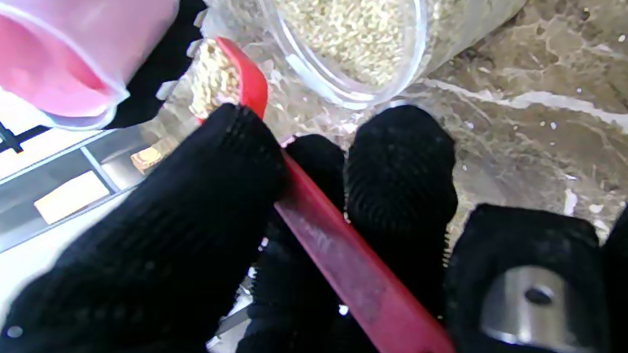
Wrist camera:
> Seen from the camera, which is farther off, point [304, 163] or point [226, 147]? Use a full sentence.
Of the two, point [304, 163] and point [226, 147], the farther is point [304, 163].
> How far does point [567, 35] lie from the point of view of this shot, in mm? A rough figure will do. Use a full sentence.
From the viewpoint of this photo, point [567, 35] is 186 mm away.
> Less than 200 mm between the lens and point [303, 198]?
Yes
> depth from camera for point [12, 80]
[mm] A rough figure will do. Use a full sentence.
Relative to the camera, point [12, 80] sits at a depth of 207 mm.
> Camera-to-point [111, 98] range, in mm? A rough figure will do. Use a full sentence.
The distance from the camera to point [111, 98] is 202 mm.
> Report the point-to-point distance between point [303, 198] and point [468, 136]. [mm] A rough figure will do. Use a full sentence.
Point [468, 136] lies at a distance from point [303, 198] of about 196 mm.
> how far is point [111, 98] from point [12, 80] in real life
[mm] A rough figure will do. Use a full sentence.
From point [12, 80] to point [111, 98] it is 44 mm.
